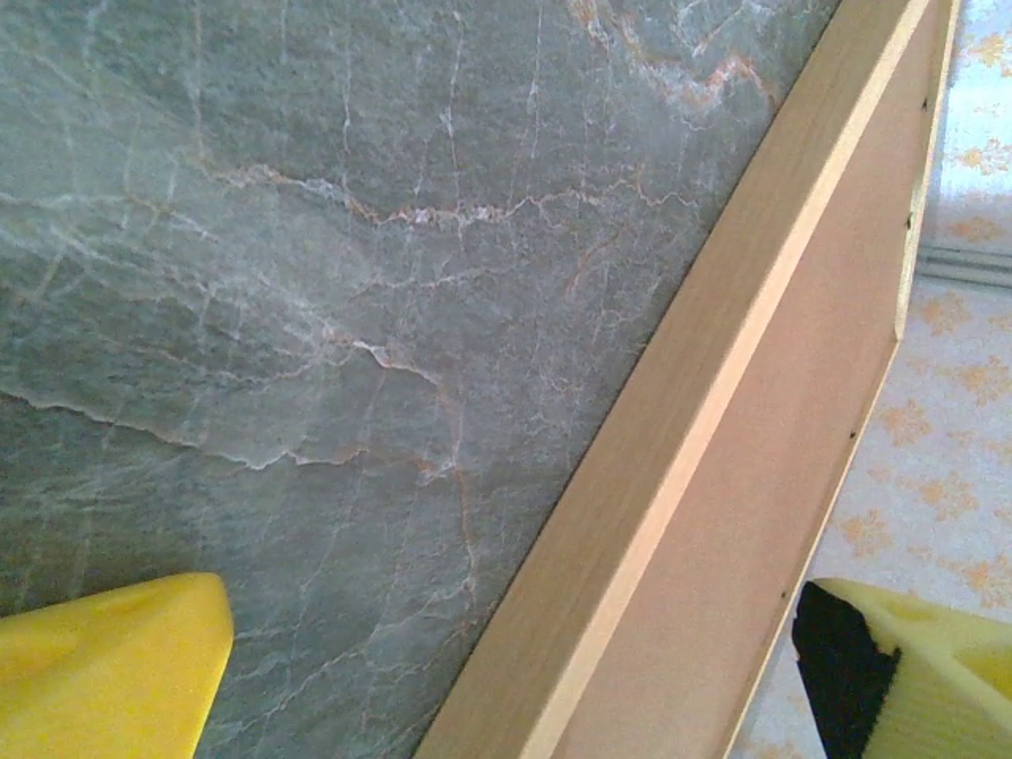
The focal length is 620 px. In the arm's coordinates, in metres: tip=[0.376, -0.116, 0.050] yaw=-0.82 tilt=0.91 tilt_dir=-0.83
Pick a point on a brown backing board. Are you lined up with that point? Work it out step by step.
Brown backing board: at (715, 386)
Where the gripper would land, going straight down: (345, 515)
Offset right in the picture ≈ 0.108 m
Offset up in the picture ≈ -0.009 m (measured parallel to the ground, though from here the point appears above the landing spot)
Picture right, in the arm's axes = (cos(yaw), sin(yaw)) = (cos(-0.82), sin(-0.82)) = (0.682, -0.731)
Picture up, in the arm's axes = (-sin(yaw), cos(yaw)) = (0.731, 0.682)
Move = offset right × picture right + offset up × picture up = 0.108 × (0.682, -0.731) + (-0.009) × (0.731, 0.682) = (0.067, -0.085) m
Goal = tip + move = (0.376, -0.116) + (0.067, -0.085) = (0.443, -0.201) m
Length of the move = √(0.067² + (-0.085)²) = 0.108 m
Lined up (within 0.02 m)? 0.108 ≥ 0.02, so no
